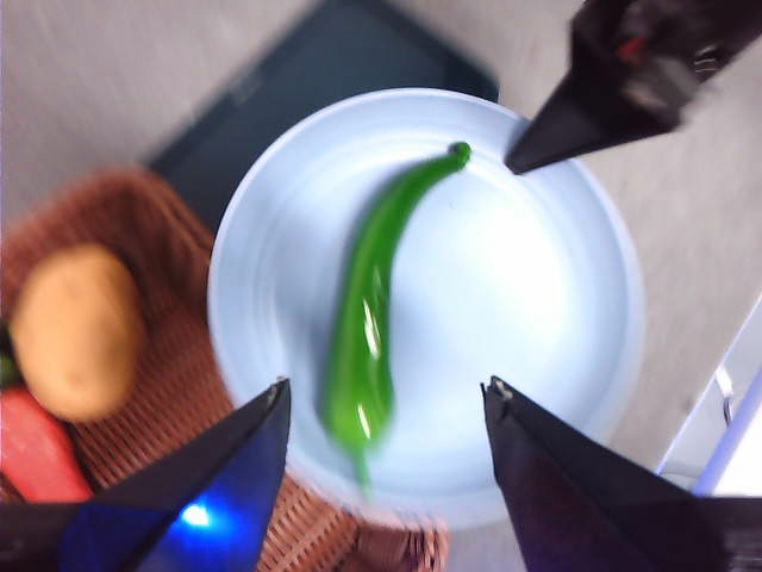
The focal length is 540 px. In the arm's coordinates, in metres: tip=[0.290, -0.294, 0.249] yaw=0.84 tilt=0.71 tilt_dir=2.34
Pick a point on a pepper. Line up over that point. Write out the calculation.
Pepper: pixel (361, 380)
Going straight down, the gripper lands at: (372, 458)
Offset right in the image: about -0.008 m
Offset up in the image: about 0.029 m
Image right, in the arm's axes = (cos(yaw), sin(yaw)) = (cos(0.84), sin(0.84)) = (0.667, 0.745)
Image up, in the arm's axes = (-sin(yaw), cos(yaw)) = (-0.745, 0.667)
Move = offset right * image right + offset up * image up = -0.008 * (0.667, 0.745) + 0.029 * (-0.745, 0.667) = (-0.027, 0.013) m
New position = tip + move = (0.290, -0.294) + (-0.027, 0.013) = (0.263, -0.281) m
Length of the move = sqrt((-0.027)^2 + 0.013^2) = 0.030 m
Lined up before the move (within 0.02 m)? 0.030 >= 0.02, so no
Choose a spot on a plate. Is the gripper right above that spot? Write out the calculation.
Plate: pixel (517, 274)
Going straight down, the gripper lands at: (372, 458)
Offset right in the image: about 0.074 m
Offset up in the image: about 0.089 m
Image right, in the arm's axes = (cos(yaw), sin(yaw)) = (cos(0.84), sin(0.84)) = (0.667, 0.745)
Image up, in the arm's axes = (-sin(yaw), cos(yaw)) = (-0.745, 0.667)
Move = offset right * image right + offset up * image up = 0.074 * (0.667, 0.745) + 0.089 * (-0.745, 0.667) = (-0.017, 0.114) m
New position = tip + move = (0.290, -0.294) + (-0.017, 0.114) = (0.273, -0.180) m
Length of the move = sqrt((-0.017)^2 + 0.114^2) = 0.115 m
Lined up (within 0.02 m)? 0.115 >= 0.02, so no
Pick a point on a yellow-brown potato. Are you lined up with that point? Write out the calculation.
Yellow-brown potato: pixel (77, 330)
Going straight down, the gripper lands at: (372, 458)
Offset right in the image: about -0.157 m
Offset up in the image: about 0.062 m
Image right, in the arm's axes = (cos(yaw), sin(yaw)) = (cos(0.84), sin(0.84)) = (0.667, 0.745)
Image up, in the arm's axes = (-sin(yaw), cos(yaw)) = (-0.745, 0.667)
Move = offset right * image right + offset up * image up = -0.157 * (0.667, 0.745) + 0.062 * (-0.745, 0.667) = (-0.151, -0.076) m
New position = tip + move = (0.290, -0.294) + (-0.151, -0.076) = (0.139, -0.370) m
Length of the move = sqrt((-0.151)^2 + (-0.076)^2) = 0.169 m
Lined up (within 0.02 m)? 0.169 >= 0.02, so no
